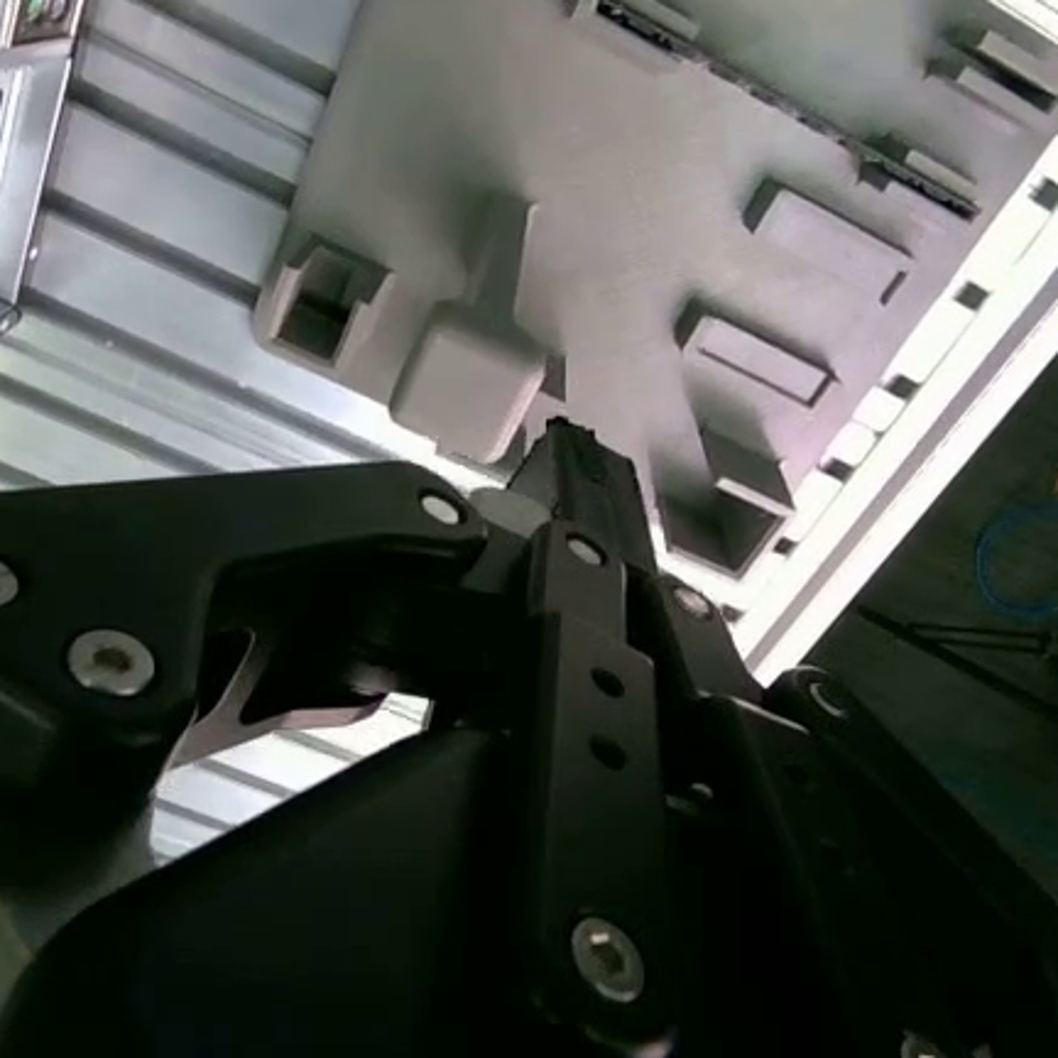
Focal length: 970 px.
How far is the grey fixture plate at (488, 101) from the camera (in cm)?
33.2
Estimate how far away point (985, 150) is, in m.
0.315
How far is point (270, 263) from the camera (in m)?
0.351
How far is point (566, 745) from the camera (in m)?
0.083
